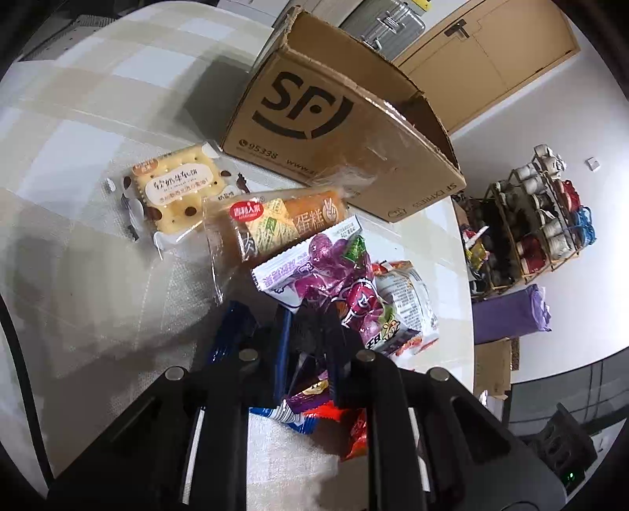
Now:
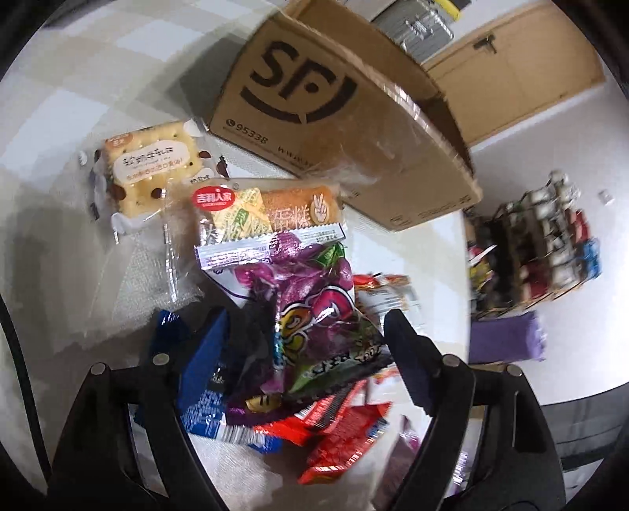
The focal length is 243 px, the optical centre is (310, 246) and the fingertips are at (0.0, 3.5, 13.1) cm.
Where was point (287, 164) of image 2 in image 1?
[296, 175]
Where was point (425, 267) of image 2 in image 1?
[424, 252]
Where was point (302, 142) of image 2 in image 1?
[308, 154]
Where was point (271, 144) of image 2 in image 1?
[280, 158]
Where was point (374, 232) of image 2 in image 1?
[375, 226]
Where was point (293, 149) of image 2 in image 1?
[300, 161]
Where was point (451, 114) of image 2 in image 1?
[432, 110]
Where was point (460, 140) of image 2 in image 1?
[442, 133]
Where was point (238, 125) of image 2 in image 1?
[250, 144]
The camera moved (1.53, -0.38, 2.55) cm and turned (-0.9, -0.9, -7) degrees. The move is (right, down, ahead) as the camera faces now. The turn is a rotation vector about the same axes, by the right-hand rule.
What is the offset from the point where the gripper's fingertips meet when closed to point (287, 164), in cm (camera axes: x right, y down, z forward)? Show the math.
Match in image 1: (296, 175)
Lens distortion: small
Corrected for the turn = (296, 175) rotated by (0.9, 0.9, 7) degrees = (309, 170)
Disparity in x = 309 - 287 = 22 px
Pixels from centre = 309 - 310 = -1 px
Depth = (focal length * move right - pixels from centre * move ahead) / disparity = (243 * 1.53 - (-1) * 2.55) / 22 = (371.79 - (-2.55)) / 22 = 374.34 / 22 = 17.0 cm
Right of the camera: about -1.6 cm
Down from the camera: about -6.0 cm
From the fingertips = (right, down, depth) - fingertips = (-1.6, -6.0, 17.0) - (0.0, 3.5, 13.1) = (-1.6, -9.5, 3.9) cm
Between the fingers? no
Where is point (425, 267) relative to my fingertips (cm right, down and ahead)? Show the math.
Match in image 1: (424, 252)
Lens distortion: small
Corrected for the turn = (424, 252) rotated by (0.9, 0.9, 7) degrees = (427, 262)
Disparity in y = 262 - 267 = -5 px, too small to triangulate
Depth by eye: about 27.8 cm
Right of the camera: about 14.3 cm
Down from the camera: about 2.6 cm
From the fingertips = (right, down, depth) - fingertips = (14.3, 2.6, 27.8) - (0.0, 3.5, 13.1) = (14.3, -0.9, 14.7) cm
Between the fingers? no
